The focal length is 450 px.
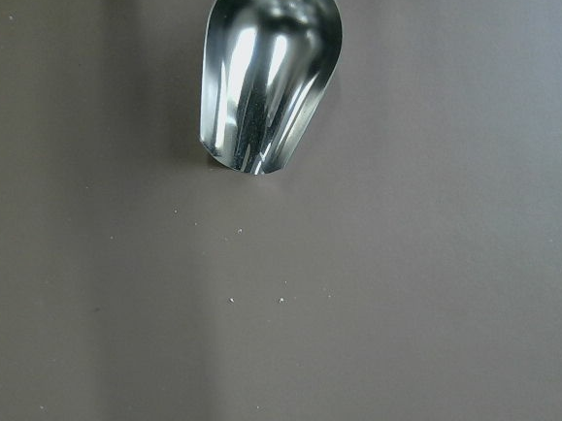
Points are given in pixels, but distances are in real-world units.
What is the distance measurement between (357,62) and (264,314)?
0.21 metres

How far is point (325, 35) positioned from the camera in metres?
0.32

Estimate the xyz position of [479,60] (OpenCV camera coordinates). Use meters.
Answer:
(0.159, -0.120, 0.356)

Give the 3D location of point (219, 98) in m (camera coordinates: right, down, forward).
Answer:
(-0.045, -0.082, 0.327)

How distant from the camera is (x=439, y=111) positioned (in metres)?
0.36

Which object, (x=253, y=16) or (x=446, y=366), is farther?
(x=446, y=366)

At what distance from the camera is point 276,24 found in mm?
327

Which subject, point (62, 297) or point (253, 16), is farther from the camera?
point (62, 297)

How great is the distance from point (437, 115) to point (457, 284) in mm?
136

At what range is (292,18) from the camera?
0.33 metres

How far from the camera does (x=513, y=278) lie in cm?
36.1

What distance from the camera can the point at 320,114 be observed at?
0.35 meters

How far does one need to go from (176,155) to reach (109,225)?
76 mm

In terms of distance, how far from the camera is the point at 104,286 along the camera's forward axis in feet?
1.16

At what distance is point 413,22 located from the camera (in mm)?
355

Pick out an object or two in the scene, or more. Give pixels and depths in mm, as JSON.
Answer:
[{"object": "metal scoop", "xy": [266, 67], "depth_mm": 330}]

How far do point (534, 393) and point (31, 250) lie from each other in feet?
1.37
